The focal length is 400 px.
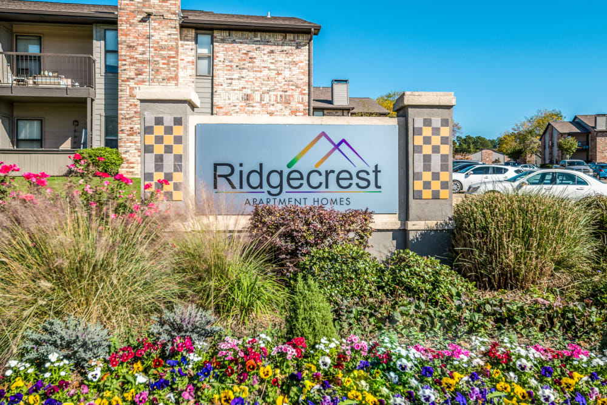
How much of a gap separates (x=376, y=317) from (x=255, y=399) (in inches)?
65.8

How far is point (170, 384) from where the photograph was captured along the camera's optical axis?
2.78 m

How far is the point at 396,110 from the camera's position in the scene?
22.4 ft

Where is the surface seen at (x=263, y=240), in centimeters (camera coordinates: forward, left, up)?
(516, 51, -48)

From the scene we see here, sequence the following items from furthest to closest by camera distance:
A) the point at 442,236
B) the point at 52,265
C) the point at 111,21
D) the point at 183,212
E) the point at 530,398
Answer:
1. the point at 111,21
2. the point at 442,236
3. the point at 183,212
4. the point at 52,265
5. the point at 530,398

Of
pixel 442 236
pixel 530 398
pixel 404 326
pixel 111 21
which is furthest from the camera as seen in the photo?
pixel 111 21

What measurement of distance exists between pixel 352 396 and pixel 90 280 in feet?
7.53

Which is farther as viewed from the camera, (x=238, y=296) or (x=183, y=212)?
(x=183, y=212)

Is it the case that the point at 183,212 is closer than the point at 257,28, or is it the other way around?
the point at 183,212

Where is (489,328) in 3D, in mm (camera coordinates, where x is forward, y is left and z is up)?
(3869, -1797, -1214)

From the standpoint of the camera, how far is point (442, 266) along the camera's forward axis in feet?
15.3

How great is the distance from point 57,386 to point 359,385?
6.57ft

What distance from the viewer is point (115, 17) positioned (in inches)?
637

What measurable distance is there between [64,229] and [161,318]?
1184 millimetres

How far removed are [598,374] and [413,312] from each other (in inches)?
59.1

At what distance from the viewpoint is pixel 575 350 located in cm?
326

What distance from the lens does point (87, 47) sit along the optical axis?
57.0 feet

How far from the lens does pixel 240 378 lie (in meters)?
2.86

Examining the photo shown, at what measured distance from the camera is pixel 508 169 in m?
19.3

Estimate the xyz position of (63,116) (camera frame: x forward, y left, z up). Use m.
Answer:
(17.50, 10.49, 3.77)

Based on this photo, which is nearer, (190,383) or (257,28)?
(190,383)

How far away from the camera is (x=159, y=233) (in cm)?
445

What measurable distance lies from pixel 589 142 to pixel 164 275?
222 feet
